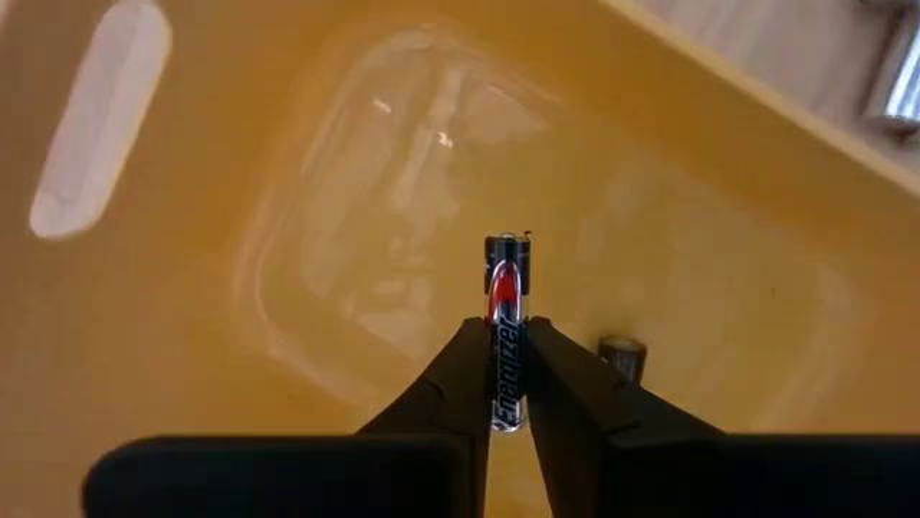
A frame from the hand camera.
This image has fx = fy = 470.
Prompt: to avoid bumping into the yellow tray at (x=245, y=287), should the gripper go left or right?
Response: Right

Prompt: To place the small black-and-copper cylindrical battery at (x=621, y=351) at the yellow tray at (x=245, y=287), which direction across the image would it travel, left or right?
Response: Left

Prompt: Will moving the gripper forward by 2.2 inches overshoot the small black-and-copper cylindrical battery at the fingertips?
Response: Yes

